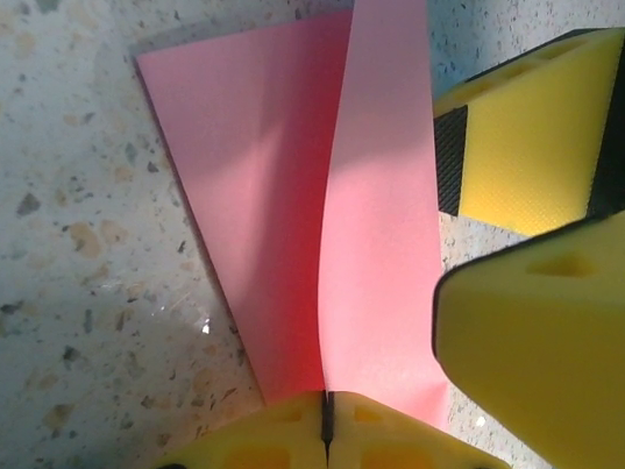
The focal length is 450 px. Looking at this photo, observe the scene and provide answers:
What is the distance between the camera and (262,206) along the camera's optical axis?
0.089 metres

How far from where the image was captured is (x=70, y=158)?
64mm

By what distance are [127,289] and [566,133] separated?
0.109m

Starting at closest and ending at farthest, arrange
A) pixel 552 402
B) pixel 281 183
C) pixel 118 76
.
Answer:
pixel 552 402
pixel 118 76
pixel 281 183

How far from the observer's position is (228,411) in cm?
8.9

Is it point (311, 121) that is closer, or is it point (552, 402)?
point (552, 402)

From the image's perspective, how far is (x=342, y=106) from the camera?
8.4 cm

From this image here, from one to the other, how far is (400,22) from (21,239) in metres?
0.076

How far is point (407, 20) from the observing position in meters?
0.091

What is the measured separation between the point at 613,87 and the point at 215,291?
107 mm

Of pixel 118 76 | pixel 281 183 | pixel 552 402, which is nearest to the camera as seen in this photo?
pixel 552 402

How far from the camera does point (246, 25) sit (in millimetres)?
83

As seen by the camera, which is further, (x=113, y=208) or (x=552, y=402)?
(x=113, y=208)

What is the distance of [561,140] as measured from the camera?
115 mm

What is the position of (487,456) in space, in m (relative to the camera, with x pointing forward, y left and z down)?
(0.064, -0.025, 0.032)

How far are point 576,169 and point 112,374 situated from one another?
118 mm

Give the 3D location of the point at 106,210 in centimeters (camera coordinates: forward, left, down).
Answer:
(6.8, 3.1, -0.4)

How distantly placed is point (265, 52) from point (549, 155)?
7.8 cm

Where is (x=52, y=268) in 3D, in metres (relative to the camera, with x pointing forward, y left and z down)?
(0.063, 0.036, 0.005)

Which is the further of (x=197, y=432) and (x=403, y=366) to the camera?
(x=403, y=366)

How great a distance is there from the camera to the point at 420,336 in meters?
0.109

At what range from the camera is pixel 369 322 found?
0.314ft

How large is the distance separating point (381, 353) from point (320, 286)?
2.7cm
